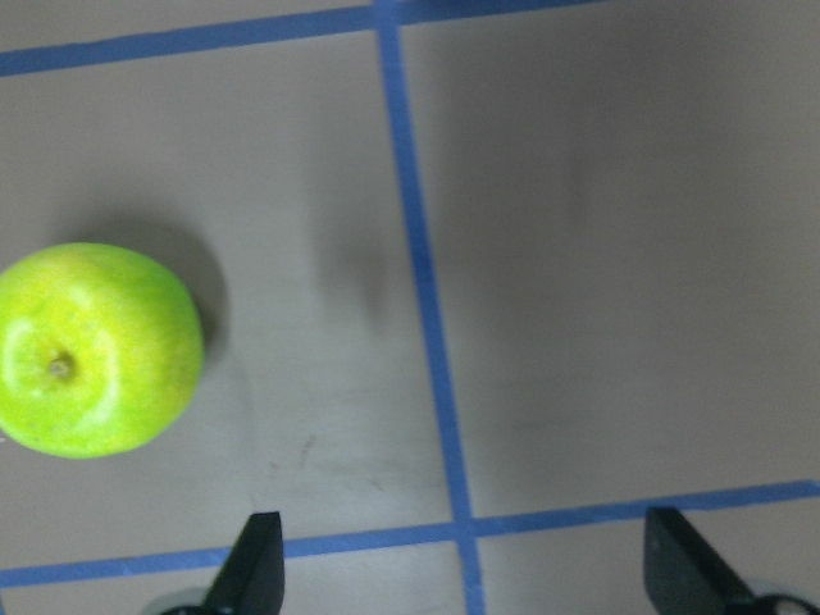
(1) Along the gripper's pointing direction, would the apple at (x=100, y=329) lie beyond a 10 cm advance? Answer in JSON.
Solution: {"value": false}
